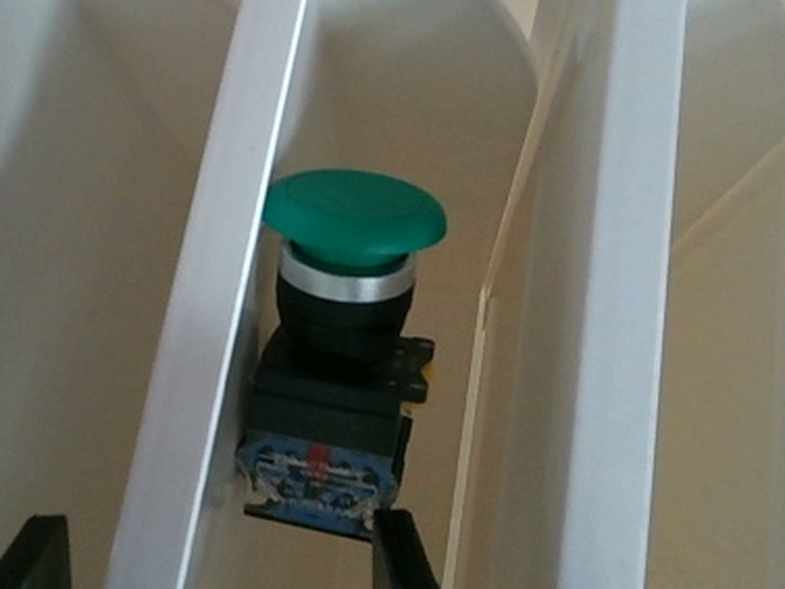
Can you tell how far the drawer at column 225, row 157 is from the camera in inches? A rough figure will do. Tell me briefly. I'd say 6 in.
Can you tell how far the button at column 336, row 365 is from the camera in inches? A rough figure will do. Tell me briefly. I'd say 7 in.
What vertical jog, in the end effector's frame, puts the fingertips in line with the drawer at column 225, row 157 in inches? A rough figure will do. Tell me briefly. Around 3 in up, I think.
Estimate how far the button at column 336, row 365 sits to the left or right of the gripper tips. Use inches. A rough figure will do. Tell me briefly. Maybe 1 in right.
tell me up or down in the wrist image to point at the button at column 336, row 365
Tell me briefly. Go up.
